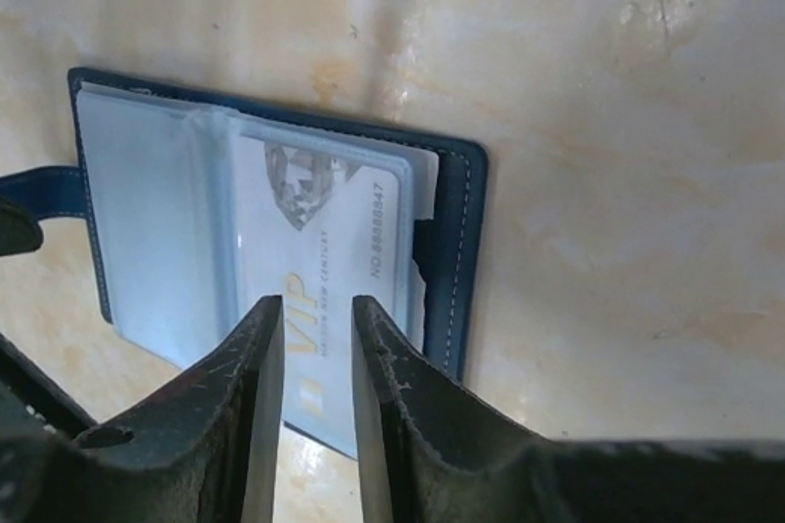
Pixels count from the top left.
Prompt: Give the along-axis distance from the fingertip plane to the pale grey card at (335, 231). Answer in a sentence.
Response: To be level with the pale grey card at (335, 231), the gripper must still advance 2.6 centimeters.

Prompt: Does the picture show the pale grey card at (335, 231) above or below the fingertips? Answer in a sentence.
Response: The pale grey card at (335, 231) appears above the fingertips in the picture.

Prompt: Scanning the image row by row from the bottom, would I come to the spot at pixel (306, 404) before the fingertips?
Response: Yes.

